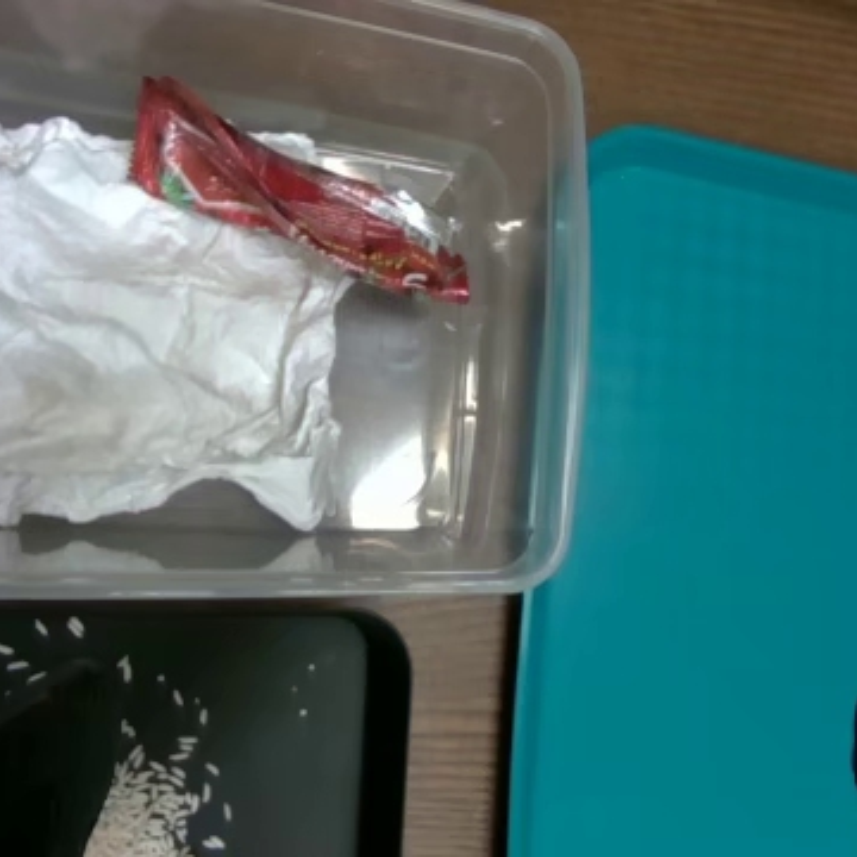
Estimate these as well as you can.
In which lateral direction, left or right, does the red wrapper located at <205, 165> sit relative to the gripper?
Relative to the gripper, the red wrapper located at <205, 165> is on the left.
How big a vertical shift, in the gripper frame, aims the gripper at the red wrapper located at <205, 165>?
For the arm to point straight at the red wrapper located at <205, 165>, its up/down shift in the gripper's own frame is 3.6 cm up.
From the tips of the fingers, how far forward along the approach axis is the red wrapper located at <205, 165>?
Counting only the direction the gripper points, the red wrapper located at <205, 165> is ahead of the jaw tips by 22.6 cm.
